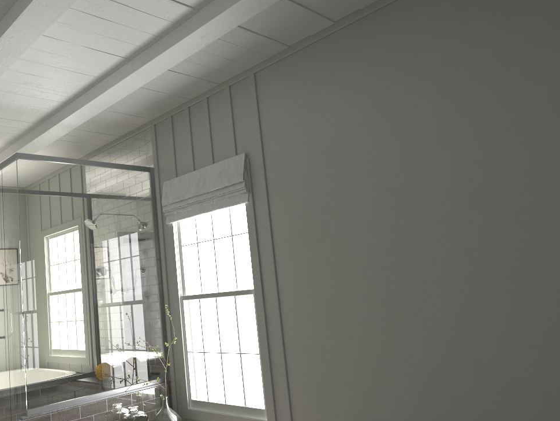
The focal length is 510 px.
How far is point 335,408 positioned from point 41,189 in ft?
8.71

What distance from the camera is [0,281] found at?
3.86 meters

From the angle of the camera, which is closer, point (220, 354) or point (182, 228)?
point (220, 354)

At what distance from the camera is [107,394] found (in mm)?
3907

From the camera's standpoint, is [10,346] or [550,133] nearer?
[550,133]

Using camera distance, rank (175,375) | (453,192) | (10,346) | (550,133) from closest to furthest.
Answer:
(550,133) < (453,192) < (10,346) < (175,375)

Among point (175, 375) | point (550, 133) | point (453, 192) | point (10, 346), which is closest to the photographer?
point (550, 133)

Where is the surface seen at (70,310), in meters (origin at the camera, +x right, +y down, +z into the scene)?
(-1.61, 0.77, 3.82)

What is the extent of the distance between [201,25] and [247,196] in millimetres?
1268

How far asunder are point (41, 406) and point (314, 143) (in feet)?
8.79

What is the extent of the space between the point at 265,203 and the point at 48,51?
172 cm

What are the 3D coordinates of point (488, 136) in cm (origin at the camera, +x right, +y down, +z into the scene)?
(104, -37, 263)

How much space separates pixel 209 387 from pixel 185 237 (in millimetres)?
1244

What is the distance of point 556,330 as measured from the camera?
7.88 feet

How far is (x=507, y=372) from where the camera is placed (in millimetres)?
2535

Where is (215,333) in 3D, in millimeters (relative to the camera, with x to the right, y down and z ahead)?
(-507, 969, 3973)

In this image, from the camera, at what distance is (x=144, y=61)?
3.30 m

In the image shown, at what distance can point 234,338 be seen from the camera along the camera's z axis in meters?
3.83

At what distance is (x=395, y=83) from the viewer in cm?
299

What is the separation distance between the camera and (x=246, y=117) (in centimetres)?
380

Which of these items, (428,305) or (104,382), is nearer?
(428,305)

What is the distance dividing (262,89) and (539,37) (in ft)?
5.94

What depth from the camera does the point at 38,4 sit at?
2488 mm
